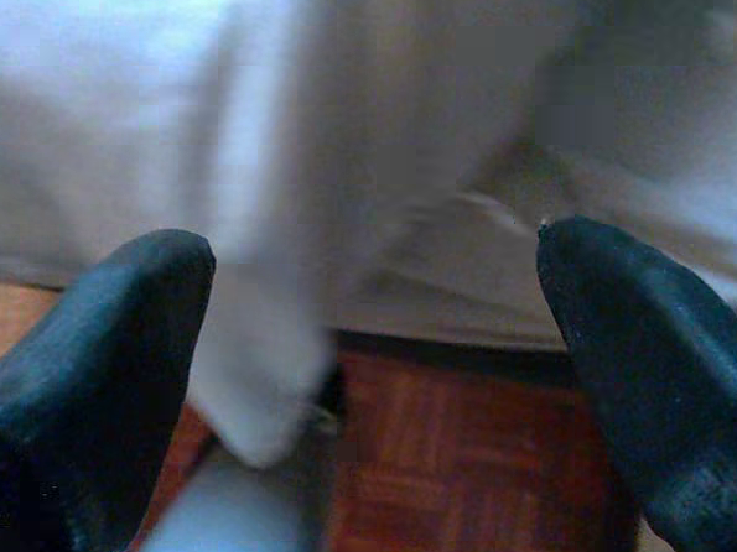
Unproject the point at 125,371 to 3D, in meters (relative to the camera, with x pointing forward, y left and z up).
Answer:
(0.065, 0.032, -0.013)

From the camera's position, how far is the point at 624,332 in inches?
2.89

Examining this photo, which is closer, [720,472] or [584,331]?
[720,472]

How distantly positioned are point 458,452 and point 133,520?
0.821 meters

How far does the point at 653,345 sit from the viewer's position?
6.7cm

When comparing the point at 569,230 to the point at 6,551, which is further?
the point at 569,230

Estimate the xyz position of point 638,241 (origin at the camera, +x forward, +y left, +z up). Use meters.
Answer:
(0.080, -0.044, 0.006)

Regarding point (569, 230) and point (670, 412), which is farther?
point (569, 230)

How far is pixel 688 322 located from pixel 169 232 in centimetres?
8.2

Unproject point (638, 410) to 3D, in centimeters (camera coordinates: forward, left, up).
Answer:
(7.1, -3.9, -1.9)

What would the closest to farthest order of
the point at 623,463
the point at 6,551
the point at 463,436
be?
the point at 6,551 < the point at 623,463 < the point at 463,436

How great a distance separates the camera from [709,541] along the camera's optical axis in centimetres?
6.0

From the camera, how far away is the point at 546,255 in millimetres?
99

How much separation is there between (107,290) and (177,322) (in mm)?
17

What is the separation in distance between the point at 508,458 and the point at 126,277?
33.80 inches

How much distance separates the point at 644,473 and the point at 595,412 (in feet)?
0.048

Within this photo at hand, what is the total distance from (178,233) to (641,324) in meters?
0.077

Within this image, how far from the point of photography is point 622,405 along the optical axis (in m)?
0.074

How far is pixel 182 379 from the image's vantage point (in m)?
0.088

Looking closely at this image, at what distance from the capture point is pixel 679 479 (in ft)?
0.208

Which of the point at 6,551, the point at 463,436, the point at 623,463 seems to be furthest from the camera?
the point at 463,436

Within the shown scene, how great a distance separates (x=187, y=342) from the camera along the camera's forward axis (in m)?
0.090

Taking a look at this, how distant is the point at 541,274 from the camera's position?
0.336 feet
